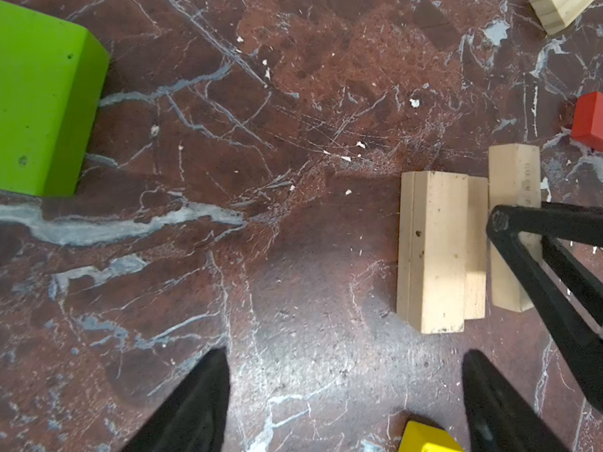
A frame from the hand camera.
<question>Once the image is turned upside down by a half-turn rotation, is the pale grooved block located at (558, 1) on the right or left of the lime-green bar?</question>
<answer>Left.</answer>
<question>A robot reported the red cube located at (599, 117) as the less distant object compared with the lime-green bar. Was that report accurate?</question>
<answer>No.</answer>
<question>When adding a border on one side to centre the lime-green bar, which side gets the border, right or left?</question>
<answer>Left.</answer>
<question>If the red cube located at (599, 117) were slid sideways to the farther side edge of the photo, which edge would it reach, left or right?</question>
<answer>Left.</answer>
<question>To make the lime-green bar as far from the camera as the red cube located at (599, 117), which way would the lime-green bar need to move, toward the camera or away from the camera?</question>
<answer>Away from the camera.</answer>
